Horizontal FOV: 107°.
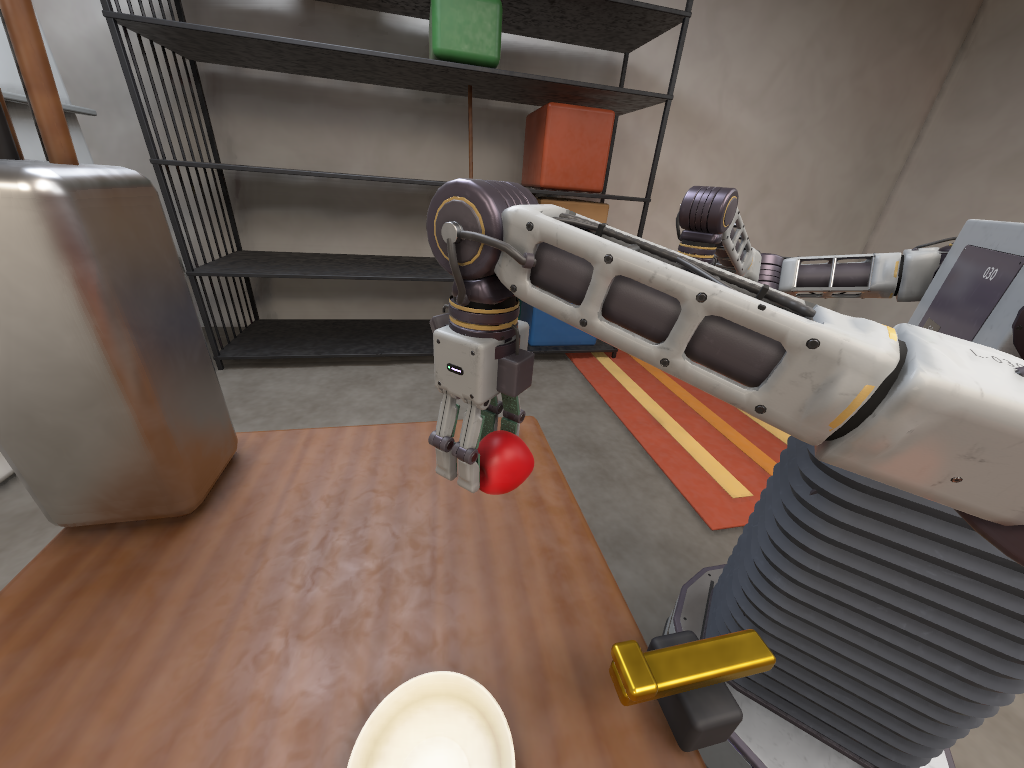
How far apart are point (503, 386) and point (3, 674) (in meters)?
0.642

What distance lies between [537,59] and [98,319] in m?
3.535

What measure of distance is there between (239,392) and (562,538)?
100.51 inches

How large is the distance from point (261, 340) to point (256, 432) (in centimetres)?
250.9

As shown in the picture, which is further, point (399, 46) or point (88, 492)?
point (399, 46)

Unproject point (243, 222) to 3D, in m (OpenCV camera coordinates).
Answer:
(-2.135, -1.284, 3.021)

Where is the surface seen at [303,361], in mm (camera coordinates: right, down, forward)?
(-1573, -170, 2865)

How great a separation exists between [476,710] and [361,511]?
36.0 cm

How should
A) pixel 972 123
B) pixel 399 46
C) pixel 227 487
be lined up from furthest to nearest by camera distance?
1. pixel 972 123
2. pixel 399 46
3. pixel 227 487

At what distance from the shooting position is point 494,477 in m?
0.381

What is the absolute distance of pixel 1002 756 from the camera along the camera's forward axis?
104.9cm

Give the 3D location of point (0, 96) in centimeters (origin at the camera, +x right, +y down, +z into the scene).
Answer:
(-59.2, -33.3, 44.0)

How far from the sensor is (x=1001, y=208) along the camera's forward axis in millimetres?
3351

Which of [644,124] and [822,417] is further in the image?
[644,124]

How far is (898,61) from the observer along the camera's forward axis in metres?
3.505

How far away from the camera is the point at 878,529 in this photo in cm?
63.7

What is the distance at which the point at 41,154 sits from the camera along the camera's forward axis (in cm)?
173.7

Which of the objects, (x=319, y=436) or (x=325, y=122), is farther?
(x=325, y=122)

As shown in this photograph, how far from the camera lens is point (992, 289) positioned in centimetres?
52.8

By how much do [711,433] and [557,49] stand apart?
3.072 meters

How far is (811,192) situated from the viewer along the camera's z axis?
12.908ft

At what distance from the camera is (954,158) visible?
3632mm

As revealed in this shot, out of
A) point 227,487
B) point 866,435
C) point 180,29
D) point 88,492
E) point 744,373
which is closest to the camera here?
point 866,435
